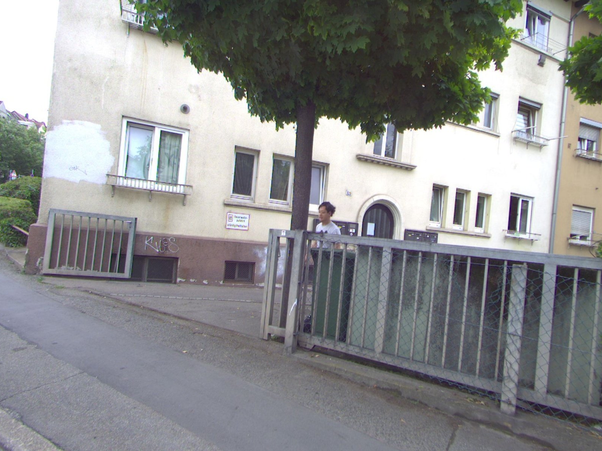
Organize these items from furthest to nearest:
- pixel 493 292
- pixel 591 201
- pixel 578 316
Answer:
pixel 591 201, pixel 493 292, pixel 578 316

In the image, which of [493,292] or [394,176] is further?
[394,176]

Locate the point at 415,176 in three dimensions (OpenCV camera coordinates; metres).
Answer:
(3.09, -1.25, 9.81)

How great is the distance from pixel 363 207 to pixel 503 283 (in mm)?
6247

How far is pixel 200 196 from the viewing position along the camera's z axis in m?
7.81

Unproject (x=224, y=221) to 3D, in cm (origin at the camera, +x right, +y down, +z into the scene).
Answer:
(-162, -7, 800)

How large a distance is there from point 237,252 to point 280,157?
2.31m

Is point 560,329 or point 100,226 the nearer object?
point 560,329

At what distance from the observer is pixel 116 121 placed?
725cm

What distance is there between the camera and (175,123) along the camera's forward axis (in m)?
7.63

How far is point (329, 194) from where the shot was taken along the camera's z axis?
29.3 ft

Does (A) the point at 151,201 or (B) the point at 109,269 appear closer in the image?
(B) the point at 109,269

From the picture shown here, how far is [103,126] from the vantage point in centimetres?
717

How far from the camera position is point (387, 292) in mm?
3378

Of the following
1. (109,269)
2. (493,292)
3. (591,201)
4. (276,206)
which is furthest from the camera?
(591,201)

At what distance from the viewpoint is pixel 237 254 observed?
8.00 meters

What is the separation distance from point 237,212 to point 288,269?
4226 millimetres

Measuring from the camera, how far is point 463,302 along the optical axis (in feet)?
10.2

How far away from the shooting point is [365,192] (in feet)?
30.3

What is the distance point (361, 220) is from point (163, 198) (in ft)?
14.8

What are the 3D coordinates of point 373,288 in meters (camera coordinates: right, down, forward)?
(0.70, 0.58, 3.55)

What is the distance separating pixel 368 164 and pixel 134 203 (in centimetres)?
536

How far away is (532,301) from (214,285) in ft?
20.4
